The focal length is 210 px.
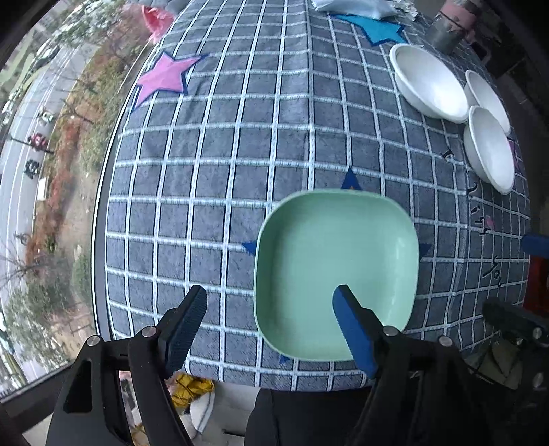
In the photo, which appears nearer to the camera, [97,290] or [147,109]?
[147,109]

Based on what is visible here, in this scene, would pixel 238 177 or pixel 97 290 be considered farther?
pixel 97 290

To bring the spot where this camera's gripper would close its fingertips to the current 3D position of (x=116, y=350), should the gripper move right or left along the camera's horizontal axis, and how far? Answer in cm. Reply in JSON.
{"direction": "left", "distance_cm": 5.8}

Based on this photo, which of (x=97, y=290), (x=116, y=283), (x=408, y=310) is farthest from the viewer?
(x=97, y=290)

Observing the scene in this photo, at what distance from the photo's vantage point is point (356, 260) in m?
0.216

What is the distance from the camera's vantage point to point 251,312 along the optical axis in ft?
0.727

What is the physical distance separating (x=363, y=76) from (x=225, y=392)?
121.8 cm

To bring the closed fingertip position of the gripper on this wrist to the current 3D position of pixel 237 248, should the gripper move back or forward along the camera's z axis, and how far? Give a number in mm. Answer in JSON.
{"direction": "forward", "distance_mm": 92}

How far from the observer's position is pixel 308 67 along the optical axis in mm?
224

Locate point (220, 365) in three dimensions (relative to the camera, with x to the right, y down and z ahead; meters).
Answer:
(-0.061, 0.164, 0.220)

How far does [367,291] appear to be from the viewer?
0.214 metres

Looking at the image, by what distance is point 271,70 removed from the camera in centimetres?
22.6

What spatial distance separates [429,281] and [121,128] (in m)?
0.490

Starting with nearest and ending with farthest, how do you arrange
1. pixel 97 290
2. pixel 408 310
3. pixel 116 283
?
pixel 408 310 < pixel 116 283 < pixel 97 290

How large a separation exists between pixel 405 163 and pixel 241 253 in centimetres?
23.1

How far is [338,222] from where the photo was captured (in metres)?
0.217

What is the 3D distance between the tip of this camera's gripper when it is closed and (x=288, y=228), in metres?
0.098

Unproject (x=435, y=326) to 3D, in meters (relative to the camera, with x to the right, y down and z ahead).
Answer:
(0.236, 0.132, 0.210)

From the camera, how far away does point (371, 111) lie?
0.721ft

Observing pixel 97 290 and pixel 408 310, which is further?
pixel 97 290

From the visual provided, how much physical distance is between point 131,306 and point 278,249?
21.3cm

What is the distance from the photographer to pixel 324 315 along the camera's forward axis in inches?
8.50

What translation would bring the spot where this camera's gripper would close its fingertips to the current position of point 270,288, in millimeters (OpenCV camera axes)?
(1, 23, 87)

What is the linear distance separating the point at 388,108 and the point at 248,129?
0.643ft

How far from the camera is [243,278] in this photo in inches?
8.77

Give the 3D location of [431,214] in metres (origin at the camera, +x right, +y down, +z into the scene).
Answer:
(0.212, -0.026, 0.215)

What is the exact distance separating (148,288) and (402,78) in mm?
445
